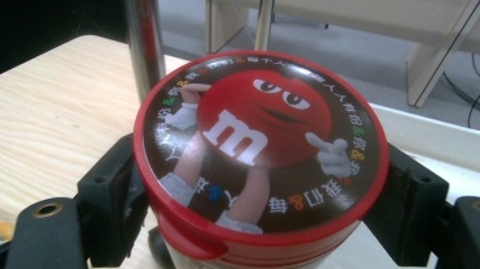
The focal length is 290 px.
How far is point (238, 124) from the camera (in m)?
0.076
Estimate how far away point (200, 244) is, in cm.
6.3
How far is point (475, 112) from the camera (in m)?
1.364
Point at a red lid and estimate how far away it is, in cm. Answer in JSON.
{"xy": [262, 145], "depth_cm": 7.2}
